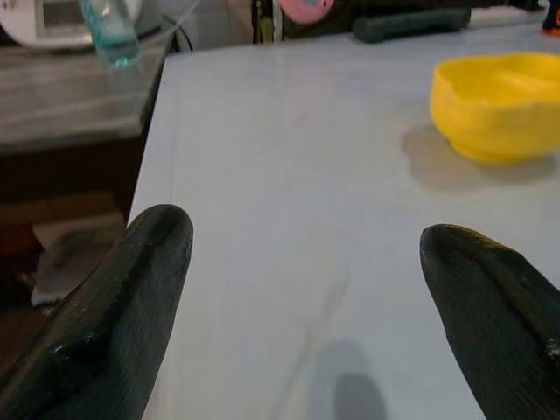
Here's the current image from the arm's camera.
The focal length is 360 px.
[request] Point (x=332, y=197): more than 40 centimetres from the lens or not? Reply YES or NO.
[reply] NO
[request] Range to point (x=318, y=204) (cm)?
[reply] 23.3 centimetres
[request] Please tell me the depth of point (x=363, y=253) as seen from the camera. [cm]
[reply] 19.3 centimetres
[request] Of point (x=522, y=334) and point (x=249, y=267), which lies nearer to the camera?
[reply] point (x=522, y=334)
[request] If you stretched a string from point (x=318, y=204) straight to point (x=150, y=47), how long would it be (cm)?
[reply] 60.8 centimetres
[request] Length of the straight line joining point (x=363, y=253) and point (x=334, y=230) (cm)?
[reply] 2.5 centimetres
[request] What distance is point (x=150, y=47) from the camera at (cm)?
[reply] 67.5 centimetres
